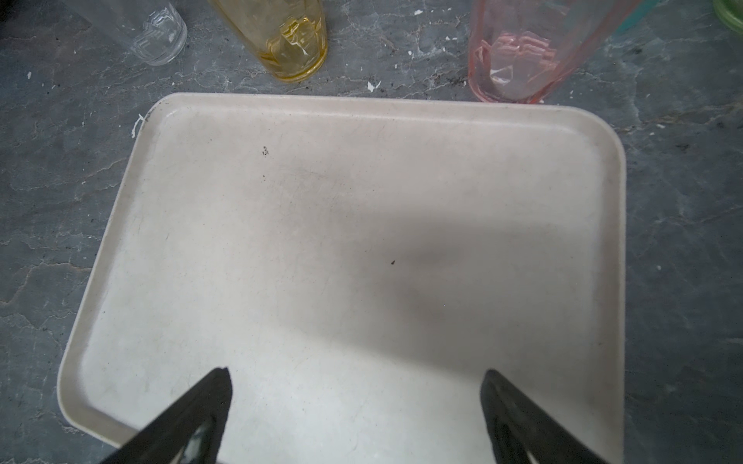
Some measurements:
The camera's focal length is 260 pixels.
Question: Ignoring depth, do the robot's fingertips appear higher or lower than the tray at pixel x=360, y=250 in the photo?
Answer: In the photo, the robot's fingertips appear lower than the tray at pixel x=360, y=250.

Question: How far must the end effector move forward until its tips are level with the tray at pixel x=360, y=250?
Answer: Something like 10.4 cm.

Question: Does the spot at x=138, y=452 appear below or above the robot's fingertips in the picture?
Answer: The spot at x=138, y=452 appears below the robot's fingertips in the picture.

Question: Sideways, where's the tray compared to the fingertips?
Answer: 0.5 cm to the right, more or less.

